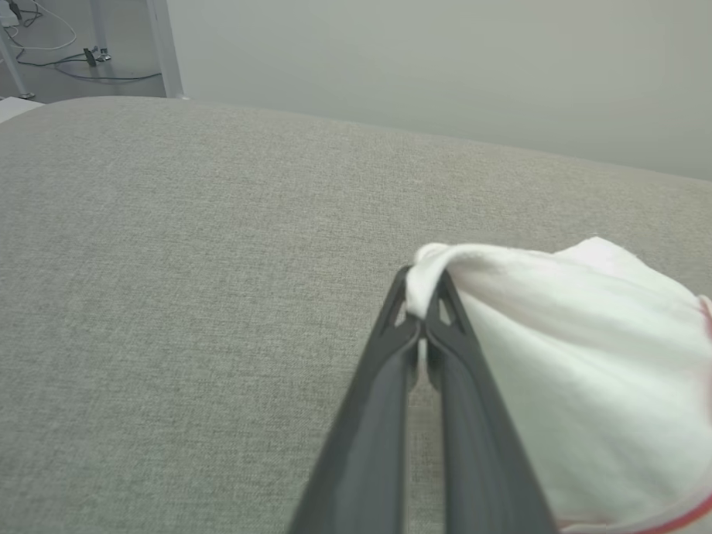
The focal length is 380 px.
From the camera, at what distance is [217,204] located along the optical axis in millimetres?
263

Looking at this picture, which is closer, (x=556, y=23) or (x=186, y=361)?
(x=186, y=361)

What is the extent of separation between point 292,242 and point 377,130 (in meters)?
0.199

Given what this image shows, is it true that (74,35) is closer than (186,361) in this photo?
No

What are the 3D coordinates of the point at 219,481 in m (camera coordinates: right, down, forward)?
(-0.052, 0.083, 0.156)

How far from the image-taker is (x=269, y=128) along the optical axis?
1.172 ft

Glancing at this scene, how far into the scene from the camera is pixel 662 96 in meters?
0.519

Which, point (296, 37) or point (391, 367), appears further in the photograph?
point (296, 37)

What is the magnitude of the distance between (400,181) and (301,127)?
128 millimetres

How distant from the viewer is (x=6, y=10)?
1501mm

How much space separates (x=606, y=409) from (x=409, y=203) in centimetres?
20.5

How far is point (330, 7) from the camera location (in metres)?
0.516

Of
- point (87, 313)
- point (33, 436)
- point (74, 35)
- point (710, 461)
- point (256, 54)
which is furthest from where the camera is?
point (74, 35)

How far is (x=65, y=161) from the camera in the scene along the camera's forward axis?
0.295m

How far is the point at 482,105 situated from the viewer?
1.896 ft

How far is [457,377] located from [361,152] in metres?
0.290

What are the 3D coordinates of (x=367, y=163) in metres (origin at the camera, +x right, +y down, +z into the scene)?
(0.011, -0.088, 0.317)

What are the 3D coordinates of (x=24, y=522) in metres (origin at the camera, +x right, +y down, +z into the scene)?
(-0.118, 0.091, 0.146)

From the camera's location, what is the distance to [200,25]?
0.562 m

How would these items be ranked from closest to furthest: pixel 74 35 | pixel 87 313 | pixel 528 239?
pixel 87 313 → pixel 528 239 → pixel 74 35

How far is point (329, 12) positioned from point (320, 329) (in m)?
0.506

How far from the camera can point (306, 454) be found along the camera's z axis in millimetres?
162

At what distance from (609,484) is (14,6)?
2.378 metres
